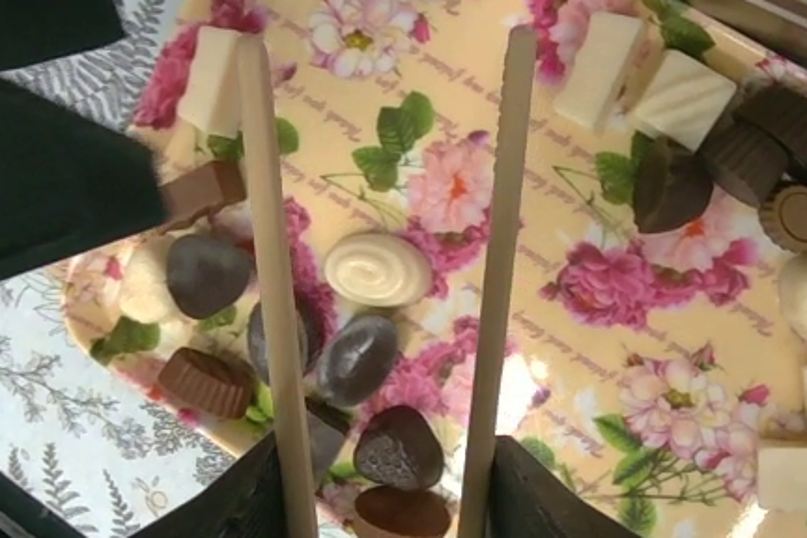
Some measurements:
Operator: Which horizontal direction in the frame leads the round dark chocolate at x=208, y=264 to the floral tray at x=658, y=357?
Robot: Right.
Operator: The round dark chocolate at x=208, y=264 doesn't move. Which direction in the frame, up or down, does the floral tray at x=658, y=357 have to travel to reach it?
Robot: Up.
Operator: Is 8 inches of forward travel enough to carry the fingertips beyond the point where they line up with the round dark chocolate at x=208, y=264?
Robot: Yes.
